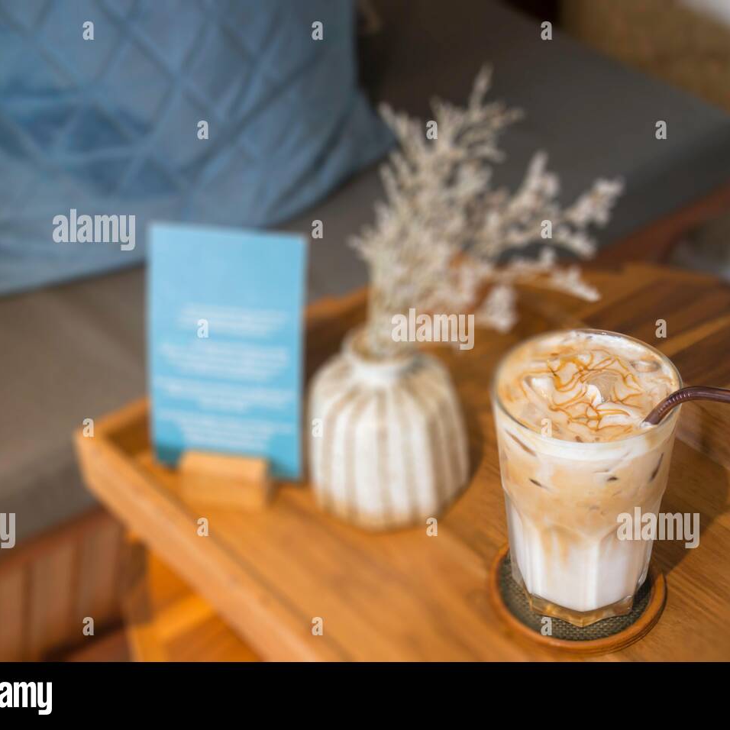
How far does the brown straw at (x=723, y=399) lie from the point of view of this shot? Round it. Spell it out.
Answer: Seventy-one centimetres.
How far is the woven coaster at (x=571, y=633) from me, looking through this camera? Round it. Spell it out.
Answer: Seventy-six centimetres.
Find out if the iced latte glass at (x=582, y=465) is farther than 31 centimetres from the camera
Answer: Yes.
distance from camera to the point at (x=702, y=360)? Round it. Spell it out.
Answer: Seventy-four centimetres.
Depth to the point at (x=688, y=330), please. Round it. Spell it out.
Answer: Seventy-five centimetres.
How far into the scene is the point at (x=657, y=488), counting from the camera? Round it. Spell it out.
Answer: Seventy-four centimetres.
